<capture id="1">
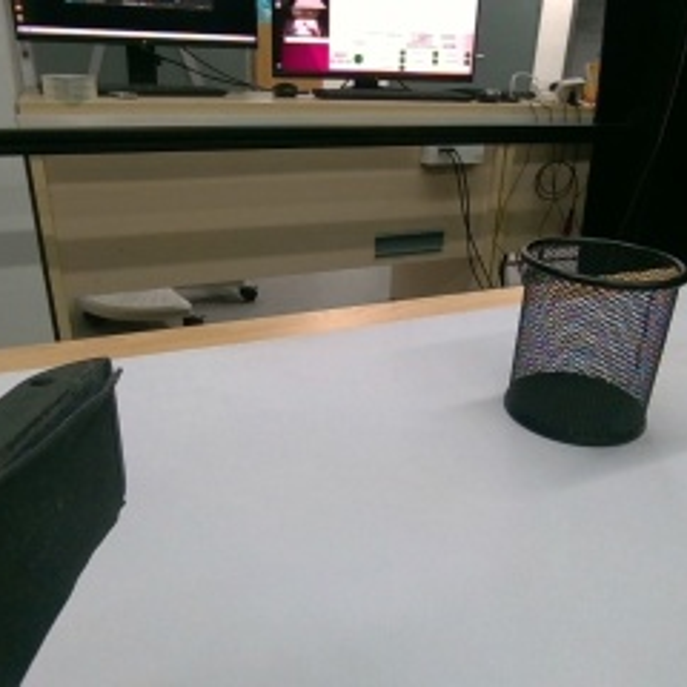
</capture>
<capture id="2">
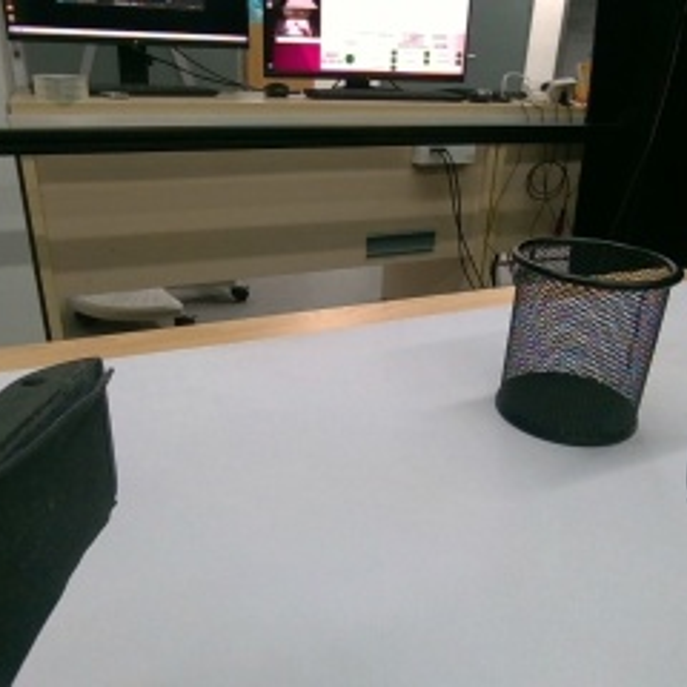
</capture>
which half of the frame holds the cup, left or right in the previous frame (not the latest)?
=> right
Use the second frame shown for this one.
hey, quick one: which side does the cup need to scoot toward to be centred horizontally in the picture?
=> left
